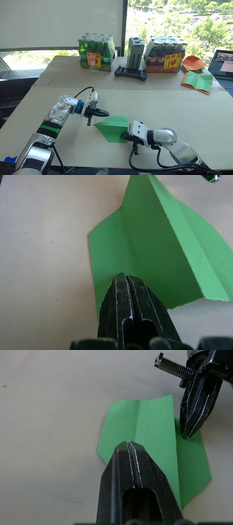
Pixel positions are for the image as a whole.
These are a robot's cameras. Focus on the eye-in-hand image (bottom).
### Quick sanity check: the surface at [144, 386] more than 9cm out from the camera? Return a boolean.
True

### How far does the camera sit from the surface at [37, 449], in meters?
0.125m.

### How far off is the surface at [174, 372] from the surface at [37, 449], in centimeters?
17.3cm.

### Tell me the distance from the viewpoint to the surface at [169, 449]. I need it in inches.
4.5in.

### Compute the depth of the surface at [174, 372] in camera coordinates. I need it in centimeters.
17.2cm.

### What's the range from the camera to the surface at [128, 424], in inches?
6.0in.

